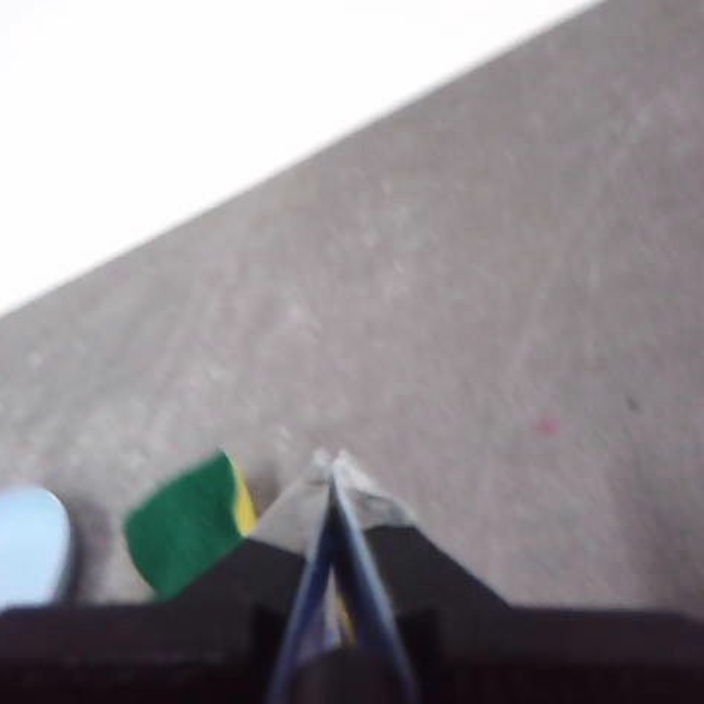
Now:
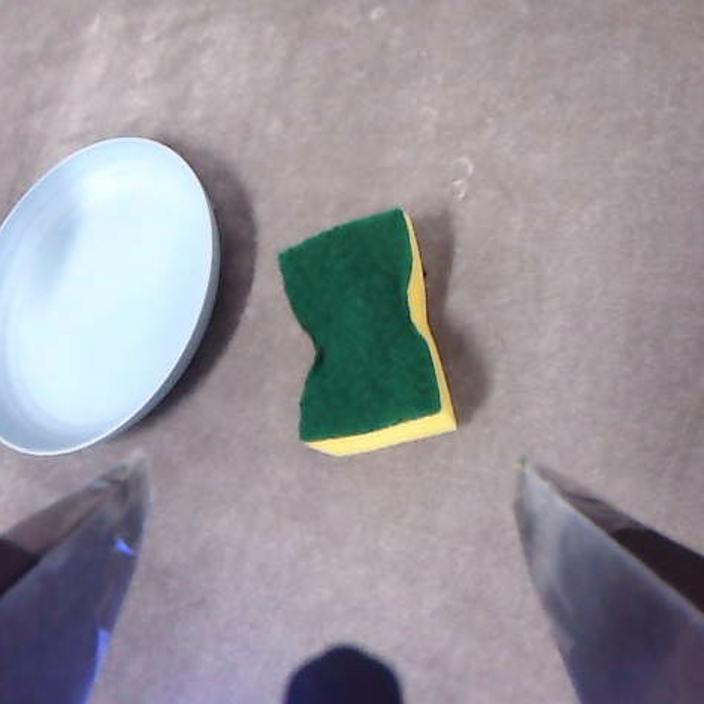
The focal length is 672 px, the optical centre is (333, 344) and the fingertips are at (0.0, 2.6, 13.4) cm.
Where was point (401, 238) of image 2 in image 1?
[223, 466]
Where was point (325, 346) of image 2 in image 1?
[161, 578]
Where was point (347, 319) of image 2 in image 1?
[180, 544]
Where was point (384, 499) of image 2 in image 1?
out of view
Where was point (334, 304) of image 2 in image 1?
[169, 537]
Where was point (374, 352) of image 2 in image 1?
[201, 554]
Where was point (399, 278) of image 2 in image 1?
[222, 496]
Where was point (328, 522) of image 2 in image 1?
out of view
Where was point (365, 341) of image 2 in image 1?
[194, 550]
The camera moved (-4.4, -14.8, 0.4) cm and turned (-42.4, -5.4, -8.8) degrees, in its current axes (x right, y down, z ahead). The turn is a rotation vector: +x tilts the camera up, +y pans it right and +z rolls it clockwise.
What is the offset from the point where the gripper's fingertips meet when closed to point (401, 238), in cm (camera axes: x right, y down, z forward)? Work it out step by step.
Same point in image 1: (223, 466)
Lens distortion: small
Corrected for the turn = (223, 466) rotated by (42.4, 5.4, 8.8) degrees = (301, -92)
Shift in y = -92 - 238 = -330 px
Pixels from centre = -92 - 344 = -436 px
Depth = (focal length × move down - pixels from centre × move ahead) / shift = (672 × (-14.8) - (-436) × 0.4) / (-330) = (-9945.6 - (-174.4)) / (-330) = -9771.2 / (-330) = 29.6 cm
Right of the camera = (x - centre x) × depth / focal length = (401 - 333) × 29.6 / 672 = 3.0 cm
Down from the camera = (y - centre y) × depth / focal length = (238 - 344) × 29.6 / 672 = -4.7 cm
From the fingertips = (right, down, depth) - fingertips = (3.0, -4.7, 29.6) - (0.0, 2.6, 13.4) = (3.0, -7.3, 16.2) cm
Would closing now pinch that exact spot? no
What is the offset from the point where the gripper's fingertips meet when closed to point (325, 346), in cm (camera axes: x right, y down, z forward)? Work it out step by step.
Same point in image 1: (161, 578)
Lens distortion: small
Corrected for the turn = (161, 578) rotated by (42.4, 5.4, 8.8) degrees = (230, 32)
Shift in y = 32 - 346 = -314 px
Pixels from centre = 32 - 344 = -312 px
Depth = (focal length × move down - pixels from centre × move ahead) / shift = (672 × (-14.8) - (-312) × 0.4) / (-314) = (-9945.6 - (-124.8)) / (-314) = -9820.8 / (-314) = 31.3 cm
Right of the camera = (x - centre x) × depth / focal length = (325 - 333) × 31.3 / 672 = -0.4 cm
Down from the camera = (y - centre y) × depth / focal length = (346 - 344) × 31.3 / 672 = 0.1 cm
From the fingertips = (right, down, depth) - fingertips = (-0.4, 0.1, 31.3) - (0.0, 2.6, 13.4) = (-0.4, -2.5, 17.9) cm
Would closing now pinch that exact spot? no
